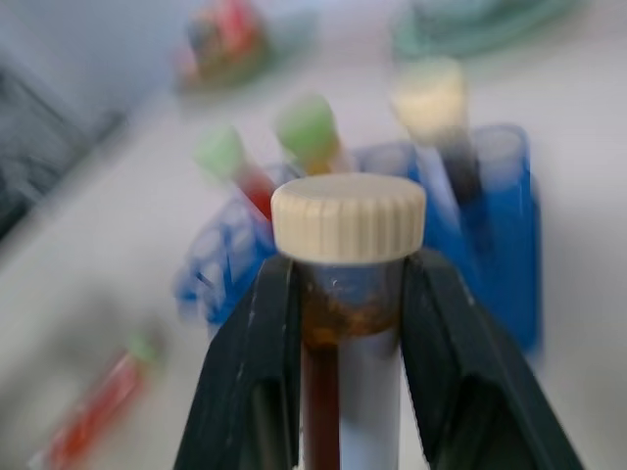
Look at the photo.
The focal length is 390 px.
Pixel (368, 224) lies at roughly seventy-three millimetres from the camera.
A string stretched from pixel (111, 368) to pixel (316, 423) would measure three hundred eight millimetres.
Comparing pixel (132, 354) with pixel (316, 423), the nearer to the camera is pixel (316, 423).
